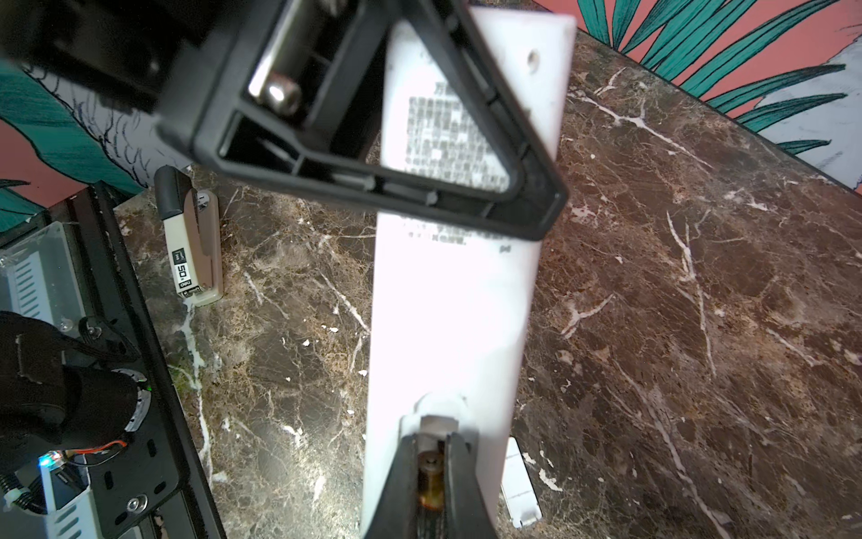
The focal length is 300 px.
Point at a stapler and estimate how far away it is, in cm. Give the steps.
Pixel: (186, 206)
Opposite edges: (184, 173), (198, 306)
Size in pixels = √((198 − 184)² + (306 − 173)²) = 134 px
Actual size ≈ 15.0 cm
Distance = focal length × actual size / size in pixels = 300 × 15.0 / 134 = 33.6 cm
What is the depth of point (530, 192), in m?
0.078
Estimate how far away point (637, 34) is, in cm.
45.3
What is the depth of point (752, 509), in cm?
24.3
